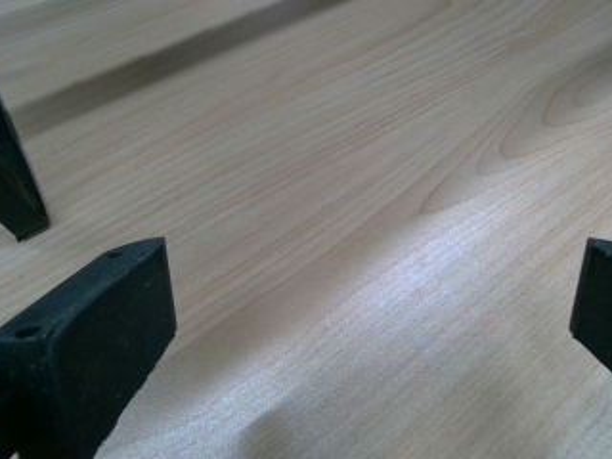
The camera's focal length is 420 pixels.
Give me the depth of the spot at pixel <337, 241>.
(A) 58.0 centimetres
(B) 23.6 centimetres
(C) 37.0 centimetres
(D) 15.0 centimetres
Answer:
D
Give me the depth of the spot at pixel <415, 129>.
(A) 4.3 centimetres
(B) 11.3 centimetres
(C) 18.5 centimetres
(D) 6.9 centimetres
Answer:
C
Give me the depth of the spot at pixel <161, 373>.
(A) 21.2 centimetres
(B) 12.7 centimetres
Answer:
B
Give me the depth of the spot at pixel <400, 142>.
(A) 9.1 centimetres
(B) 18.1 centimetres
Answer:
B
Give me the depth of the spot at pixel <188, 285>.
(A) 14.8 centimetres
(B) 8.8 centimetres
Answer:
A
